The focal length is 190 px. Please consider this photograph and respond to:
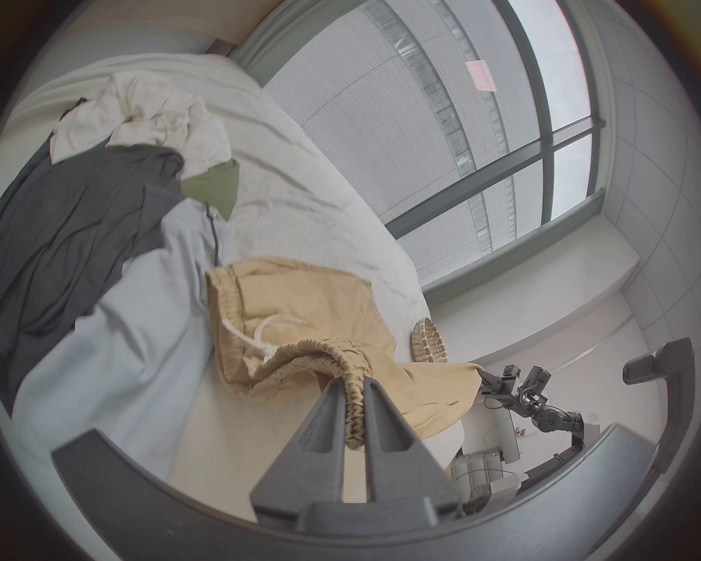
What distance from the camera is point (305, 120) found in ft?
2.98

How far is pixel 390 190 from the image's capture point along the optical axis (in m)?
1.32

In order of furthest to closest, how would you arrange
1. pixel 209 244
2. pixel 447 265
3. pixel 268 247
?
1. pixel 447 265
2. pixel 268 247
3. pixel 209 244

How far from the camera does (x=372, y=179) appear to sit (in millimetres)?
1248

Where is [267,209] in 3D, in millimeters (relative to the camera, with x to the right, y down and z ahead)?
(-171, -146, 351)

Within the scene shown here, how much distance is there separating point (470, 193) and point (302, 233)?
140.8 cm

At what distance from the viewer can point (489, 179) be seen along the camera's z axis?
111.7 centimetres

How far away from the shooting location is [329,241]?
1.660 ft

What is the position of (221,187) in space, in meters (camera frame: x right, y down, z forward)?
(-0.202, -0.147, 0.240)

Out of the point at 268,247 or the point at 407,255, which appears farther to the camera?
the point at 407,255

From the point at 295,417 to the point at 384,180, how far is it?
142.1 centimetres

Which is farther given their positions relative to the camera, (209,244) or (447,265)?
(447,265)

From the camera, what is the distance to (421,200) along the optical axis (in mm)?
1387

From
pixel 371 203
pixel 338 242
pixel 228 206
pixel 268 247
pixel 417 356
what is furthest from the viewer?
pixel 371 203

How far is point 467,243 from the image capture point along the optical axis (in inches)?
64.70

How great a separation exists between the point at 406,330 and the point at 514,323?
1659mm

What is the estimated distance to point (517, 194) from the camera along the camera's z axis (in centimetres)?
125.4

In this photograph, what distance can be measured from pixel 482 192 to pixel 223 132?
1703 millimetres

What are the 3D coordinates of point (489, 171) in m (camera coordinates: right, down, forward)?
(1.074, -0.851, 1.133)

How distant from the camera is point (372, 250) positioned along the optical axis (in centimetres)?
78.9

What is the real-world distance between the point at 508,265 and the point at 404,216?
132.0 cm

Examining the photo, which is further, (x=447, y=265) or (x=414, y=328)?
(x=447, y=265)

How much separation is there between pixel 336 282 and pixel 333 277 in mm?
15
